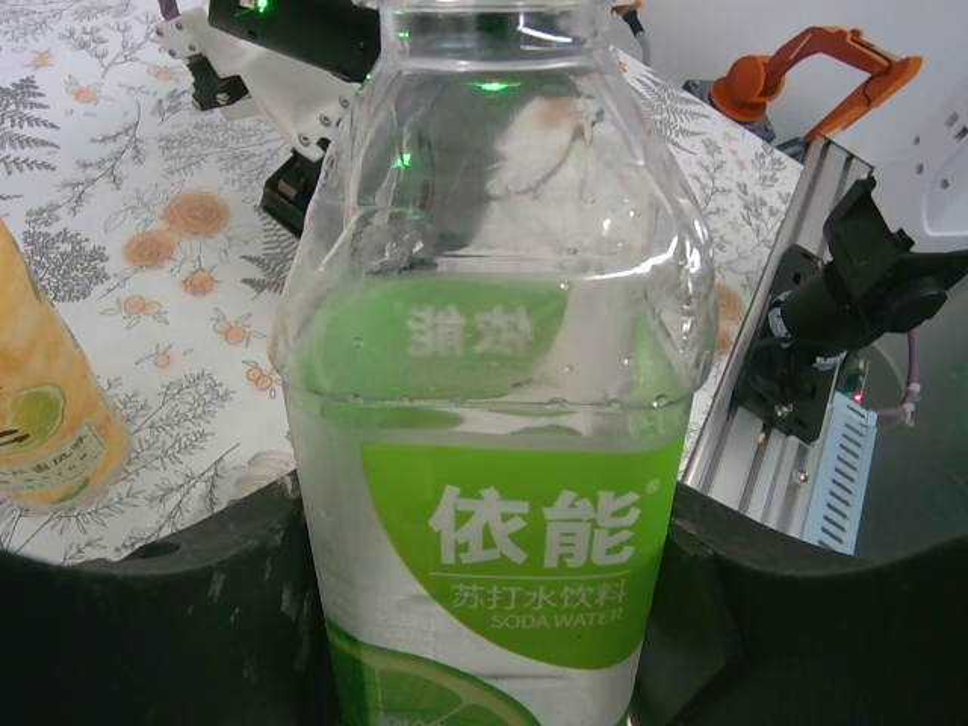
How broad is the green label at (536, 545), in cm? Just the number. 3.7
